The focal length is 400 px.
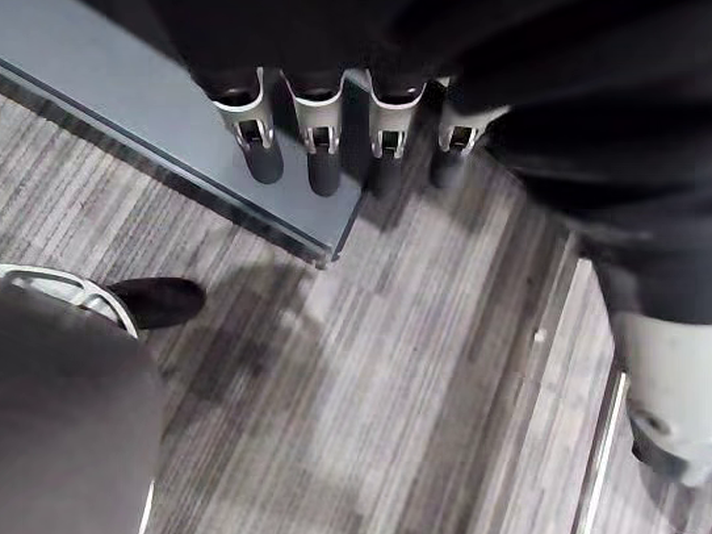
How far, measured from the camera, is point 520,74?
6.3cm

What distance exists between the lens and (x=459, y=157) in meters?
0.148

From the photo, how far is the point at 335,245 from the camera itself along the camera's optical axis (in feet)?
1.713

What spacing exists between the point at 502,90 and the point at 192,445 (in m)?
0.626

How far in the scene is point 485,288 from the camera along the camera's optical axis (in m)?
0.762

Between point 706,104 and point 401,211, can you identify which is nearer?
point 706,104

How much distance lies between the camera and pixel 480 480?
2.351 ft

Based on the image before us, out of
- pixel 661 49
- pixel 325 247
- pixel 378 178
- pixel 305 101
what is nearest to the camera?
pixel 661 49

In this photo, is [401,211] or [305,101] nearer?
[305,101]

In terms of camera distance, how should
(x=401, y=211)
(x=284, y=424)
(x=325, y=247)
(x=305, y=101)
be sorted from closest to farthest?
(x=305, y=101) < (x=325, y=247) < (x=284, y=424) < (x=401, y=211)

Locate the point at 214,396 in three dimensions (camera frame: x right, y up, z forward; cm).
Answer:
(-20.4, -18.8, 58.2)

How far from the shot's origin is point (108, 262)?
558 mm

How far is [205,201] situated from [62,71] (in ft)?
0.696

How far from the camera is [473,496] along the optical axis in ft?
2.325

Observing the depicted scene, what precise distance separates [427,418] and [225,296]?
40.0 cm

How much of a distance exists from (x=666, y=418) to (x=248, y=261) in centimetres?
57.5

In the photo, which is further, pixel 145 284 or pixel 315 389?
pixel 315 389

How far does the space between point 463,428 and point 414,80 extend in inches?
28.13

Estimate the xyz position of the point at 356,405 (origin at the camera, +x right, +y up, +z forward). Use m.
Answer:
(0.002, -0.228, 0.649)

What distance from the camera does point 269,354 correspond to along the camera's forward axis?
2.014ft

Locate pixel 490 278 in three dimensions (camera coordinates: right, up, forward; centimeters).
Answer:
(26.4, -2.2, 77.1)

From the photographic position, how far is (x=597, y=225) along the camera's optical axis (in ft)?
0.238

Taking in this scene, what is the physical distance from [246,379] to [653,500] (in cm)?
99.6
